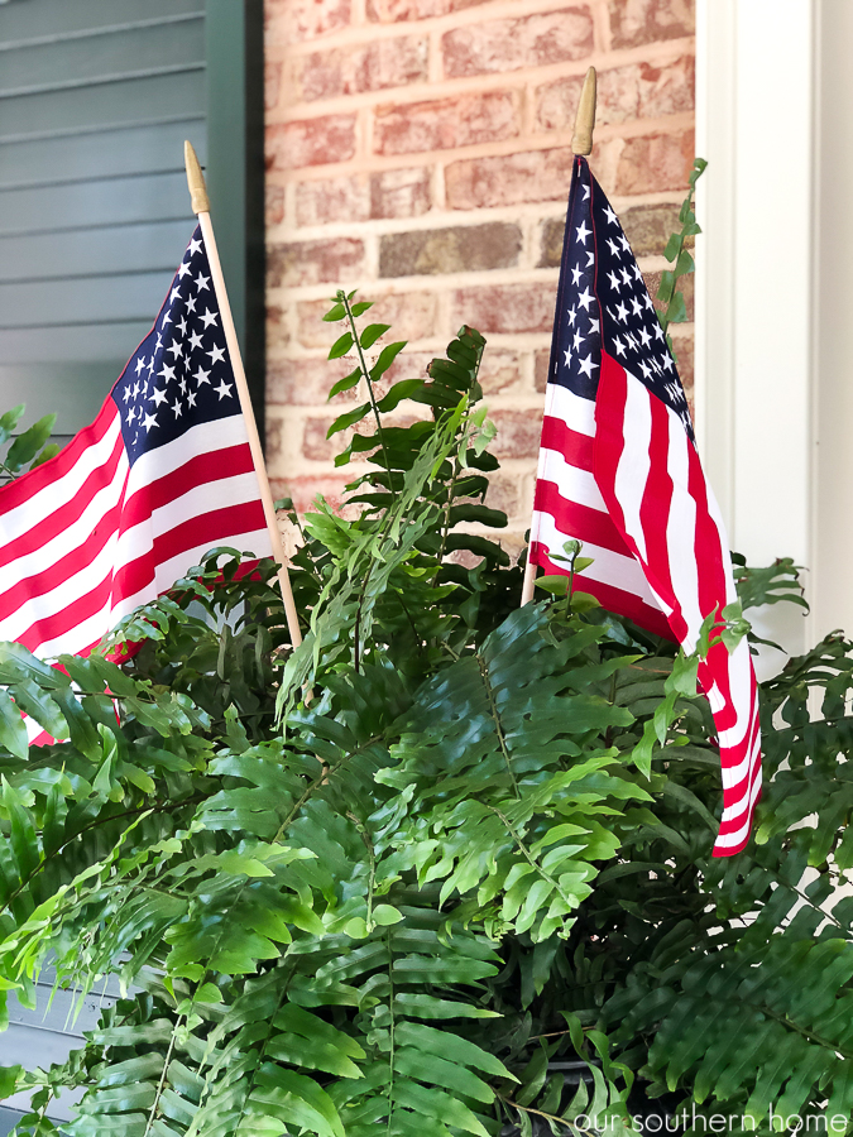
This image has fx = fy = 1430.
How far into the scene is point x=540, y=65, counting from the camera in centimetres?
154.9
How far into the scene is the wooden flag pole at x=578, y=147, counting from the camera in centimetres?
103.9
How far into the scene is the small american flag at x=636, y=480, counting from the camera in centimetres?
95.1
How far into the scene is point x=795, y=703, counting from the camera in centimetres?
103.7
